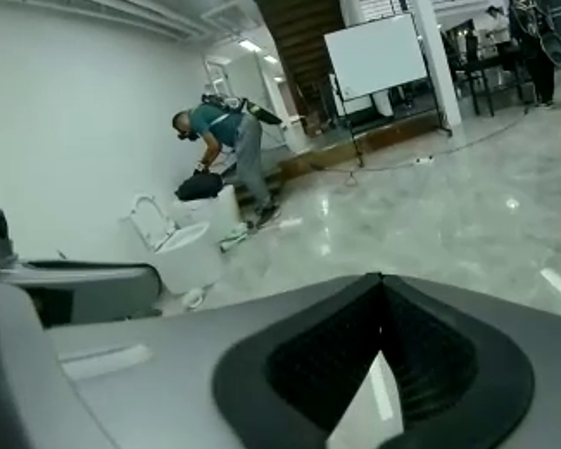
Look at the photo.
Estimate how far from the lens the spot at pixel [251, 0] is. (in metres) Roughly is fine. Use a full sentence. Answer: In this image, the depth of the spot at pixel [251, 0] is roughly 3.0 metres.
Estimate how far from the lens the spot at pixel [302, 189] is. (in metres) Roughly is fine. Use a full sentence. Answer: In this image, the depth of the spot at pixel [302, 189] is roughly 3.2 metres.
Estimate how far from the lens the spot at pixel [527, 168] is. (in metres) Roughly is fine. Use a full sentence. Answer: In this image, the depth of the spot at pixel [527, 168] is roughly 1.3 metres.
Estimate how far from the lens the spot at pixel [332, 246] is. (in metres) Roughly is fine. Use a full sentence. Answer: In this image, the depth of the spot at pixel [332, 246] is roughly 1.8 metres.
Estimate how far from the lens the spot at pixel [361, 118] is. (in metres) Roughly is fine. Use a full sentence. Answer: In this image, the depth of the spot at pixel [361, 118] is roughly 3.9 metres.
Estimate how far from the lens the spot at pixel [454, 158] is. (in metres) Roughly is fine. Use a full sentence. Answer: In this image, the depth of the spot at pixel [454, 158] is roughly 2.0 metres.
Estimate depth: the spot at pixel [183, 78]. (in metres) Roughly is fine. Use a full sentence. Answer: Measured from the camera, the spot at pixel [183, 78] is 3.6 metres away.
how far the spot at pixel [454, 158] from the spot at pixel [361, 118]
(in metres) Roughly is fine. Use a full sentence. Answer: A string stretched from the spot at pixel [454, 158] to the spot at pixel [361, 118] would measure 2.2 metres.
